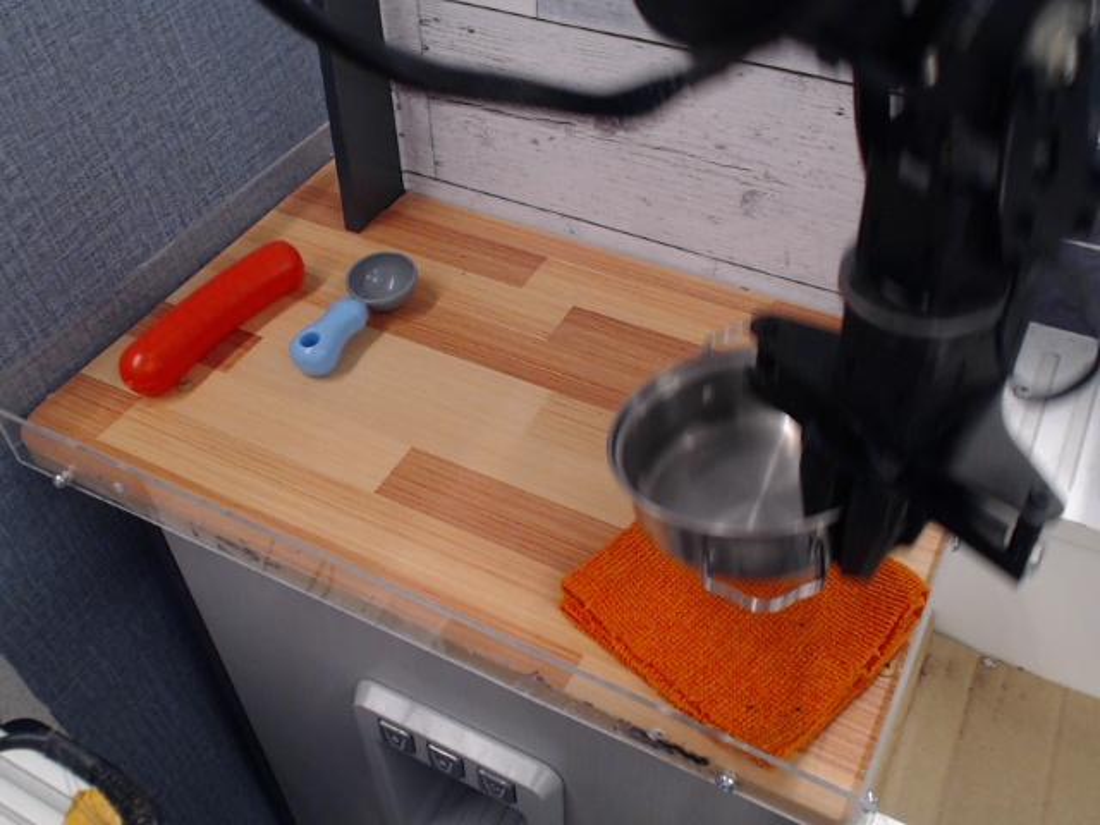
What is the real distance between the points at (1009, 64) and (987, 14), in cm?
1.5
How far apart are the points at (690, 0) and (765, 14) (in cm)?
1.2
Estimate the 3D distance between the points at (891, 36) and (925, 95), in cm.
1.3
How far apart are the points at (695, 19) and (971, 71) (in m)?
0.061
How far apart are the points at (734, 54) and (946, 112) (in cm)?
5.3
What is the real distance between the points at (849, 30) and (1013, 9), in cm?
3.4
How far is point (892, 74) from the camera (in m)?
0.178
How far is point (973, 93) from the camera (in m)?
0.191
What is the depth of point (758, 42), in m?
0.158
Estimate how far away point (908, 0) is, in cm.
17.6
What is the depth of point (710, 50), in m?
0.161
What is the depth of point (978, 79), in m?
0.189
